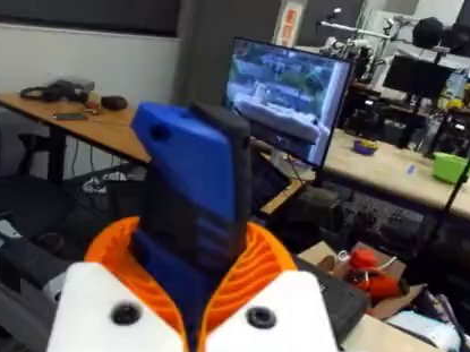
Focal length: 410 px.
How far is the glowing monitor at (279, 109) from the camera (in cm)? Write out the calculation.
Physical span ≈ 31.6 cm
Endpoints: (272, 142), (294, 49)
Apparent span = √((294 − 272)² + (142 − 49)²) = 96 px
Depth = focal length × physical span ÷ apparent span = 410 × 31.6 ÷ 96 = 135.0 cm
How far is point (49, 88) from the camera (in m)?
2.121
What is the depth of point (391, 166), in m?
2.158
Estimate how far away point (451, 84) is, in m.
4.864
